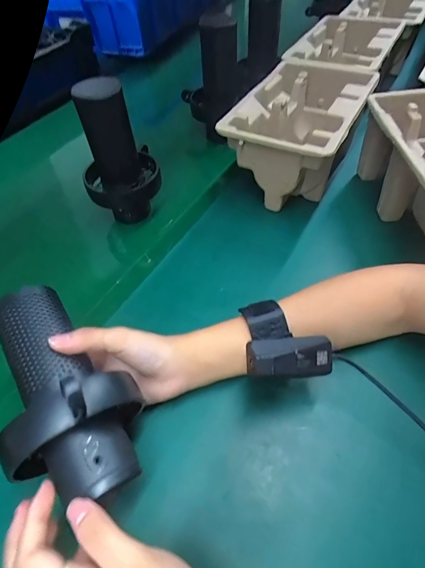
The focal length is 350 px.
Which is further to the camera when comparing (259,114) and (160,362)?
(259,114)

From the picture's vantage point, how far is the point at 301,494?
28.2 centimetres

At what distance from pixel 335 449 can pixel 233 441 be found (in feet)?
0.287

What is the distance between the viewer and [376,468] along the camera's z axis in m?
0.291

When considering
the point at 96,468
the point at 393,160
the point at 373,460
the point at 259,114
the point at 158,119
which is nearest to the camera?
the point at 96,468

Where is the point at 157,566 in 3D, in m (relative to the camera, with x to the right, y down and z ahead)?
(-0.029, 0.148, 0.183)

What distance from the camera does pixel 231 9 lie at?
3.504 feet

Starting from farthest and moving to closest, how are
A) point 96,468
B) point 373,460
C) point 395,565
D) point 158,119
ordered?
point 158,119
point 373,460
point 395,565
point 96,468

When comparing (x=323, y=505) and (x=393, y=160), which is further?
(x=393, y=160)

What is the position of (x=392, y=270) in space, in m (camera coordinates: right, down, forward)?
(0.169, -0.013, 0.328)

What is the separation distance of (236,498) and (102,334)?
6.69 inches

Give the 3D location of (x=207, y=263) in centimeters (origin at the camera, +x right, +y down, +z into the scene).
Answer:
(-0.7, -2.9, 49.8)

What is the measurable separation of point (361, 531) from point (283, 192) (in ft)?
1.169

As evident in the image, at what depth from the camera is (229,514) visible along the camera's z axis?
10.81 inches

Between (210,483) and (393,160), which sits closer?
(210,483)

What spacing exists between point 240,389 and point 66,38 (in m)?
0.760

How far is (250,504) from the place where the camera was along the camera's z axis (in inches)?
10.96

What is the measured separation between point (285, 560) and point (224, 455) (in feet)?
0.272

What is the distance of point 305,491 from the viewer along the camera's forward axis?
0.283m

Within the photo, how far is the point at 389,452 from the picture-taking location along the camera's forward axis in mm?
299

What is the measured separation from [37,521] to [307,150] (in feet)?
1.284

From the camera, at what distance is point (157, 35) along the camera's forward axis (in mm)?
810

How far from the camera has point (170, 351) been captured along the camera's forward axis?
0.297 meters
